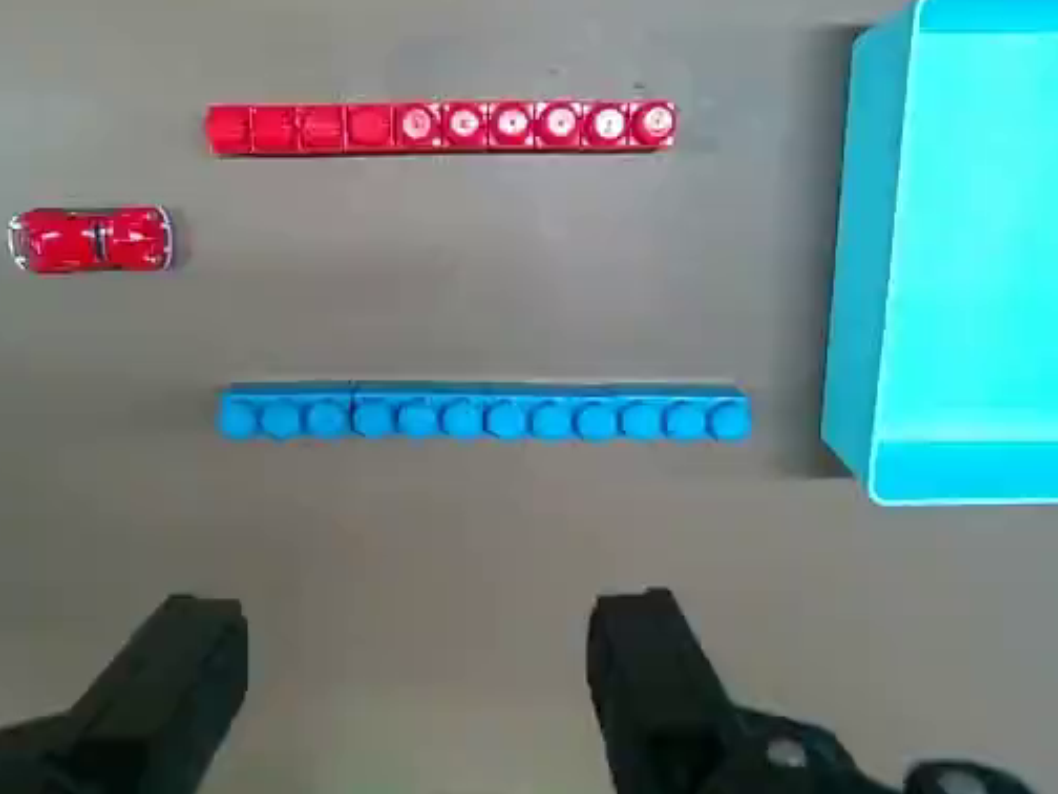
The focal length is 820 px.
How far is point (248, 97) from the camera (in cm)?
57.2
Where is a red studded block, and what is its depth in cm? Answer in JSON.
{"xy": [441, 127], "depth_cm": 52.8}
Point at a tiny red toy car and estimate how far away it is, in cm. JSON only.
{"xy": [91, 244], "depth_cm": 56.2}
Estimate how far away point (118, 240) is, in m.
0.56
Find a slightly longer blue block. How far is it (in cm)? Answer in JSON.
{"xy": [485, 416], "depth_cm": 57.1}
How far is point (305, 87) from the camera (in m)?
0.57
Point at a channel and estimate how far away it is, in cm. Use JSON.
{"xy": [467, 263], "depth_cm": 59.6}
